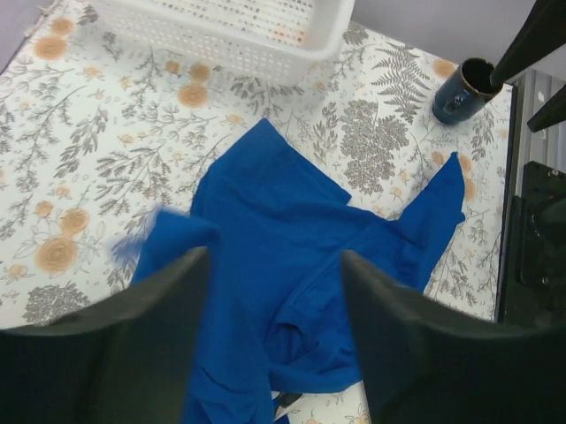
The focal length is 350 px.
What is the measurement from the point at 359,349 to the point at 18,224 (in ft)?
1.38

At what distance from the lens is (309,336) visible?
367mm

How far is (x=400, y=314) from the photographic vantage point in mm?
80

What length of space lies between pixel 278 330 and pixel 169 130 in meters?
0.29

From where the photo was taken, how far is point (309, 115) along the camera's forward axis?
0.50m

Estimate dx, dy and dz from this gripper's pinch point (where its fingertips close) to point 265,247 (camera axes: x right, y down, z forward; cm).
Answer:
(-1.0, 1.9, 24.7)

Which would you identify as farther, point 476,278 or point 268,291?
point 476,278

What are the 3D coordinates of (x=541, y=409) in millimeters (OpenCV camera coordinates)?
(31, 23, 40)

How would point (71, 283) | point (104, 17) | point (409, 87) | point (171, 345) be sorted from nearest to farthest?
point (171, 345) < point (71, 283) < point (104, 17) < point (409, 87)

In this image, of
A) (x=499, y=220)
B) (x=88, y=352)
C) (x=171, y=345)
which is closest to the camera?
(x=88, y=352)

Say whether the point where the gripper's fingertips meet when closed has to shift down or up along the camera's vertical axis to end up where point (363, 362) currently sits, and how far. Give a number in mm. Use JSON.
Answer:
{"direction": "down", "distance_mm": 28}

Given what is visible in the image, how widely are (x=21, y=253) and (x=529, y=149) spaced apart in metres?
0.71

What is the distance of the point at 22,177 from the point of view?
1.321 ft

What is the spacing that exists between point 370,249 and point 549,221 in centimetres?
25.4

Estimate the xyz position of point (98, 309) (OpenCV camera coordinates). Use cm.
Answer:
(-4.3, 2.3, 8.3)

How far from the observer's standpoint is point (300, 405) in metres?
0.37

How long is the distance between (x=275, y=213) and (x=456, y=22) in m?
0.45

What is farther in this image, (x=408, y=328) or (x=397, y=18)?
(x=397, y=18)

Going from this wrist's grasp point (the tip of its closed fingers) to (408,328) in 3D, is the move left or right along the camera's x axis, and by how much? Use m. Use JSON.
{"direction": "right", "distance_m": 0.029}

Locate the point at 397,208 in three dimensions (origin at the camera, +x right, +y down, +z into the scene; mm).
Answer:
(164, -8, 467)

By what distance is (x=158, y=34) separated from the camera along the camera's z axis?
1.468 ft

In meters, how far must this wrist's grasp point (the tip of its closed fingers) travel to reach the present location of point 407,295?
0.07

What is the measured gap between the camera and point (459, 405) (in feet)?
0.19

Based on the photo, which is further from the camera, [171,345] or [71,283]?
[71,283]

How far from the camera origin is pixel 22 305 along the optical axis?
0.36 metres

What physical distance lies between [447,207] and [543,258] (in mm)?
170

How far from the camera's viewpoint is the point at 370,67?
0.55 m
